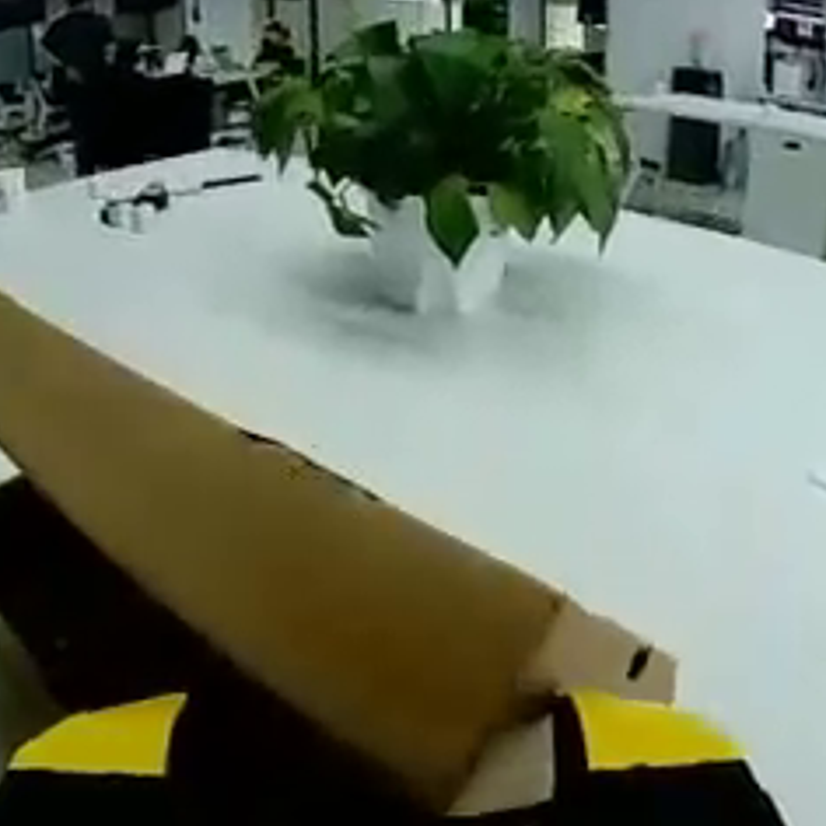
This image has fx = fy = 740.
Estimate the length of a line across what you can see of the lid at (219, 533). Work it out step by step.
Physical size: about 3.9 cm
Edge pixels: (172, 612), (275, 441)
Size in the image = sqrt((275 - 172)^2 + (612 - 441)^2) = 200 px
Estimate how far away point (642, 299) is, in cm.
77.9
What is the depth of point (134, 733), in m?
0.092
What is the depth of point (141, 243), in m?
1.049
